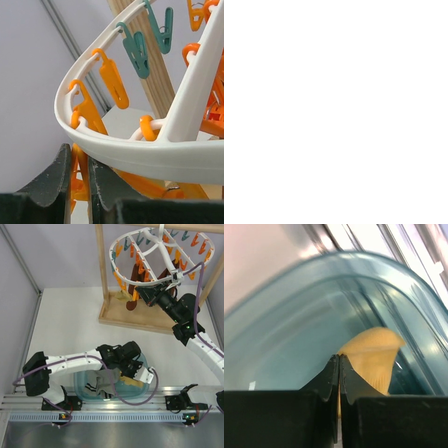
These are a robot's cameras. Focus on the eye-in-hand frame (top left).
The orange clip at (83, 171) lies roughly 1.5 centimeters from the fingertips.
